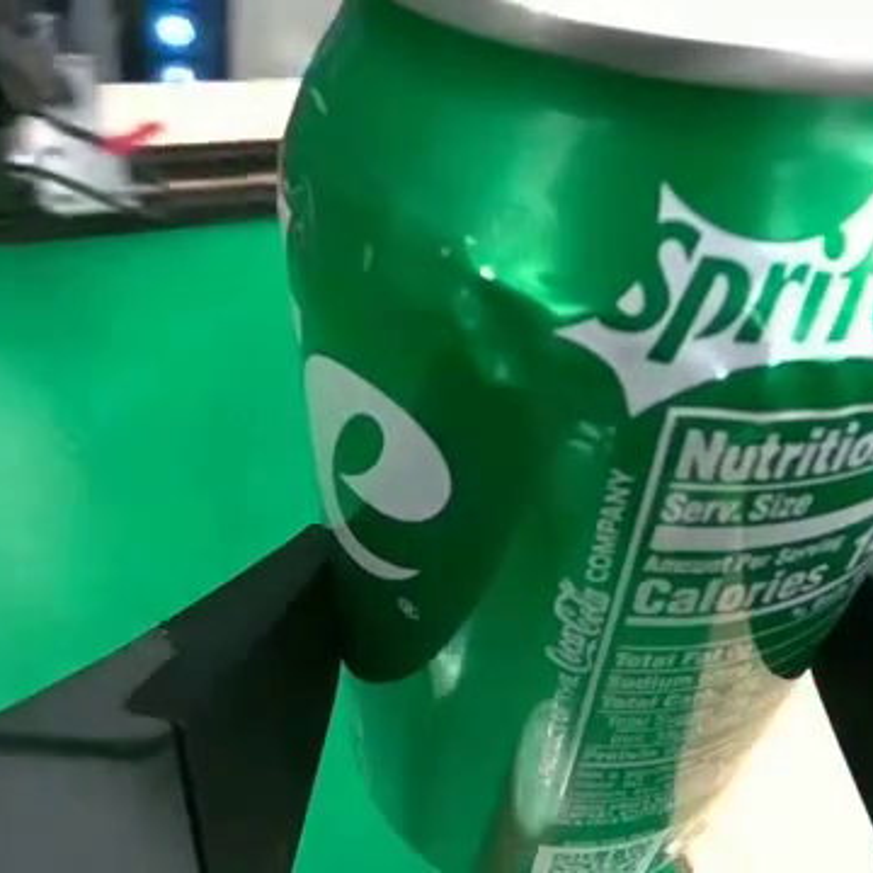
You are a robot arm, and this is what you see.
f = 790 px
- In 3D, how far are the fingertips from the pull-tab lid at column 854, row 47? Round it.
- 3 in
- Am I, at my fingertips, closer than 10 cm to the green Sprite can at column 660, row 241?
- yes
